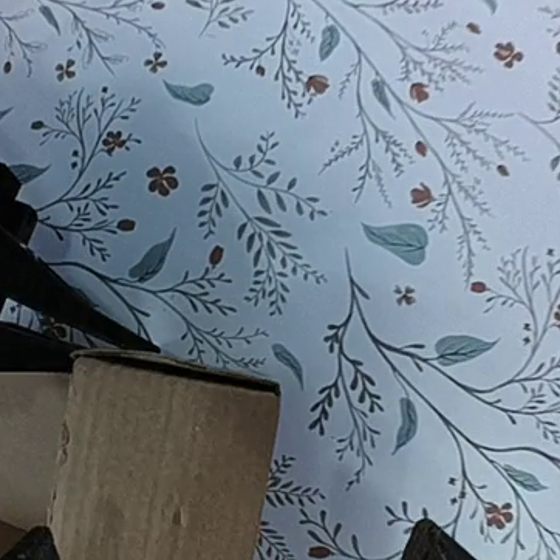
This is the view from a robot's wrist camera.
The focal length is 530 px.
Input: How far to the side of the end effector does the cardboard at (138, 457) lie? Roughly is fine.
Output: 1 in left
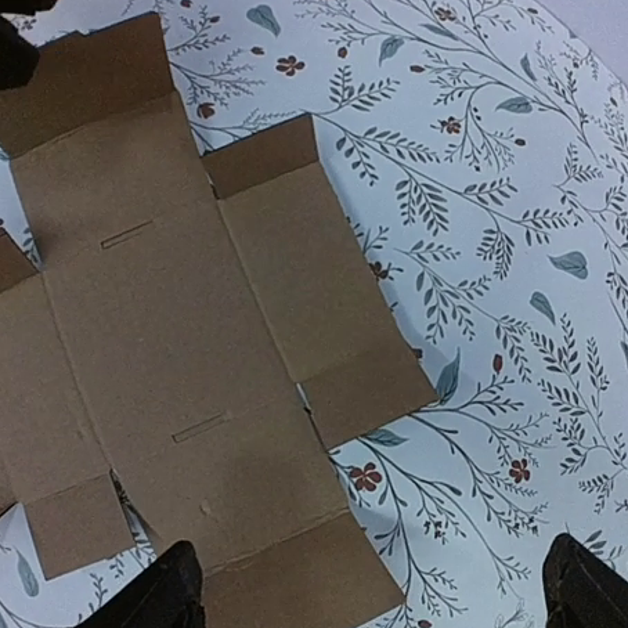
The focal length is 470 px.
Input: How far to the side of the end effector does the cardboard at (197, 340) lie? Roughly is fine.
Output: 3 in left
